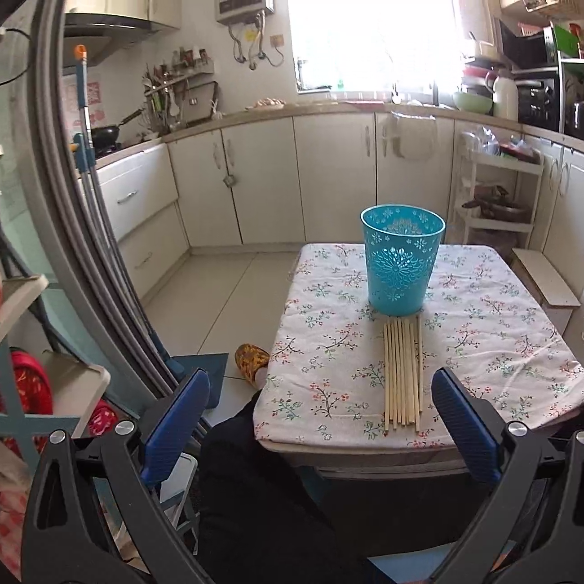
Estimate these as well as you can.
grip width for the teal basket at column 401, row 236 (centimetres) = 11.0
the patterned slipper at column 252, row 357 depth (centimetres) = 87.6
the teal basket at column 401, row 236 depth value (centimetres) = 36.1
the teal basket at column 401, row 236 / the patterned slipper at column 252, row 357 distance (centimetres) = 68.0
